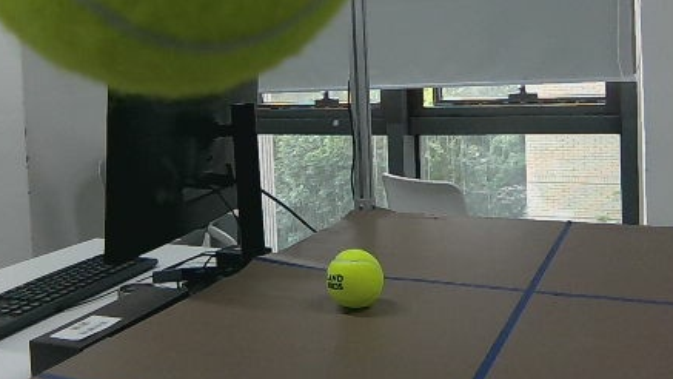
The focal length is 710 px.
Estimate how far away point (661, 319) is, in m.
0.776
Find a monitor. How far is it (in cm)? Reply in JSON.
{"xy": [182, 157], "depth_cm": 111.9}
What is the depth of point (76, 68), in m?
0.119
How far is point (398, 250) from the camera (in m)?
1.092
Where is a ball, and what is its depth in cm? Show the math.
Location: (356, 278)
Edges: (354, 250), (354, 307)
Apparent span = 307 - 250 = 57 px
Actual span ~ 6.6 cm
Depth = focal length * actual span / apparent span = 710 * 6.6 / 57 = 82.2 cm
